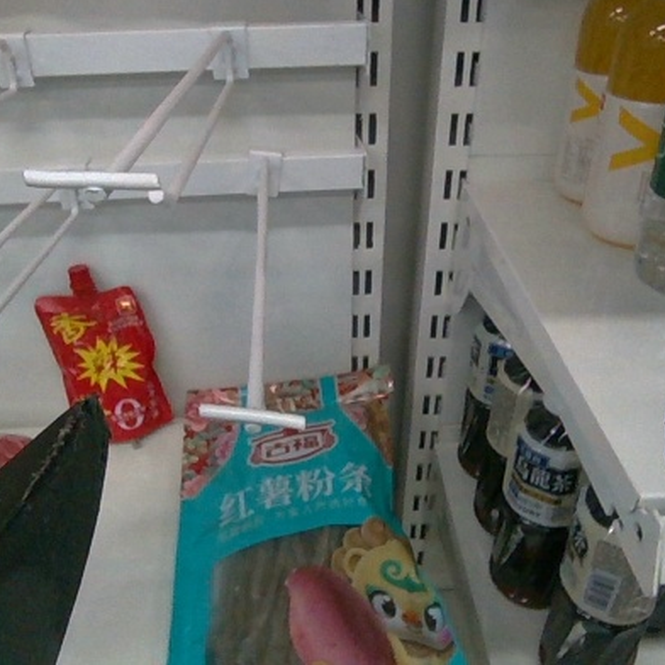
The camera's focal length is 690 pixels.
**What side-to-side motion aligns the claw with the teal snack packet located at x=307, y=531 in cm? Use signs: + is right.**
-2.0

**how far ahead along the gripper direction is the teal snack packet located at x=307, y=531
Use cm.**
26.1

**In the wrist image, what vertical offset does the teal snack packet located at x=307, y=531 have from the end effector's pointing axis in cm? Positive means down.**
+34.9

